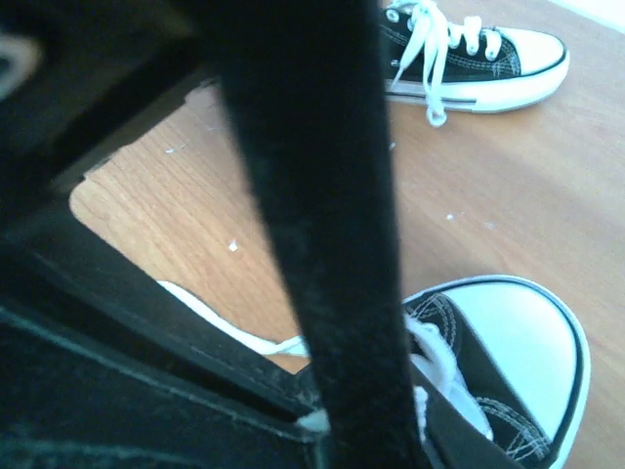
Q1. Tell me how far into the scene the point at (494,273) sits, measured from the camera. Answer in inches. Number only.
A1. 8.8

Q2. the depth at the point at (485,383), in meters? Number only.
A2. 0.146

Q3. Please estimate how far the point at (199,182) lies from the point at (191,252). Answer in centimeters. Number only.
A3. 5.3

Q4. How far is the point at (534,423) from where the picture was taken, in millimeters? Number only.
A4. 142

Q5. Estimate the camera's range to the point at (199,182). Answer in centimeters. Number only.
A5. 24.5

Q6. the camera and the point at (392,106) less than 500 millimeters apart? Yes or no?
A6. Yes

